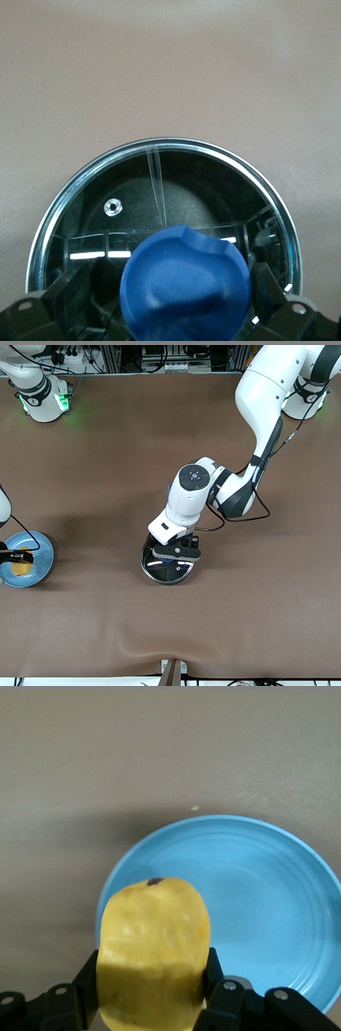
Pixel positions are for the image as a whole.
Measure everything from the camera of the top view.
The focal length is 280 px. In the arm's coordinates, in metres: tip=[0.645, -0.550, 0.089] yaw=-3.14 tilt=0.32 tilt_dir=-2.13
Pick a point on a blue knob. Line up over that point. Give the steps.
Blue knob: pixel (185, 285)
Where the gripper would land: (170, 277)
Error right in the image ~ 0.003 m
Error up in the image ~ 0.003 m
Image right, in the arm's axes = (cos(yaw), sin(yaw)) = (cos(-3.14), sin(-3.14)) = (-1.000, -0.002)
Image up, in the arm's axes = (-sin(yaw), cos(yaw)) = (0.002, -1.000)
Move = error right * image right + error up * image up = 0.003 * (-1.000, -0.002) + 0.003 * (0.002, -1.000) = (-0.003, -0.003) m
Target = tip + move = (0.645, -0.550) + (-0.003, -0.003) = (0.642, -0.553) m
Distance to move = sqrt((-0.003)**2 + (-0.003)**2) = 0.004 m
Lined up to begin with (within 0.02 m)? 0.004 < 0.02, so yes
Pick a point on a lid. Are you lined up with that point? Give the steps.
Lid: pixel (193, 184)
Where the gripper would land: (170, 277)
Error right in the image ~ 0.028 m
Error up in the image ~ 0.066 m
Image right, in the arm's axes = (cos(yaw), sin(yaw)) = (cos(-3.14), sin(-3.14)) = (-1.000, -0.002)
Image up, in the arm's axes = (-sin(yaw), cos(yaw)) = (0.002, -1.000)
Move = error right * image right + error up * image up = 0.028 * (-1.000, -0.002) + 0.066 * (0.002, -1.000) = (-0.028, -0.066) m
Target = tip + move = (0.645, -0.550) + (-0.028, -0.066) = (0.617, -0.616) m
Distance to move = sqrt((-0.028)**2 + (-0.066)**2) = 0.072 m
Lined up (within 0.02 m)? 0.072 >= 0.02, so no
